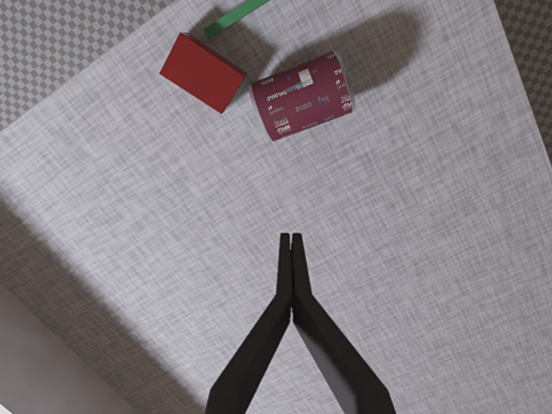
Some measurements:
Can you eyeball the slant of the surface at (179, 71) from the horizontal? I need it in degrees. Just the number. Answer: 0
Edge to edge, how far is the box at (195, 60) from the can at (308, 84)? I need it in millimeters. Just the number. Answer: 11
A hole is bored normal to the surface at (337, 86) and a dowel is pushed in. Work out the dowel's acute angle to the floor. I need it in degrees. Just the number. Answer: 84
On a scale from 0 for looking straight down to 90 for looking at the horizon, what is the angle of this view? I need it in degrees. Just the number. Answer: 25
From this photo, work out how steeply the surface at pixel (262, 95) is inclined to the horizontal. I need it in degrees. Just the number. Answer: 37
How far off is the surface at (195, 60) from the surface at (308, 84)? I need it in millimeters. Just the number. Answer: 136
